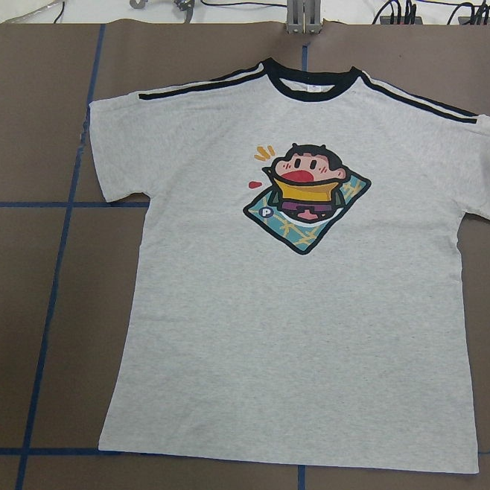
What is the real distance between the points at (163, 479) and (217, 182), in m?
0.48
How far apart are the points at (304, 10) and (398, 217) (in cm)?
44.0
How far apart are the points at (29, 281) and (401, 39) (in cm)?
81.2
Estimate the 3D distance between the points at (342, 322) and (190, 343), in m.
0.24
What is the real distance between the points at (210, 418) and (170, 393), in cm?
7.4
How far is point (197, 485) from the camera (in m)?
0.74
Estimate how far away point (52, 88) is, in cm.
98.0
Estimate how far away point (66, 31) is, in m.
1.03
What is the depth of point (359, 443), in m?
0.76
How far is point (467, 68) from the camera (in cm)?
101.1
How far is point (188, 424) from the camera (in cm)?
76.5
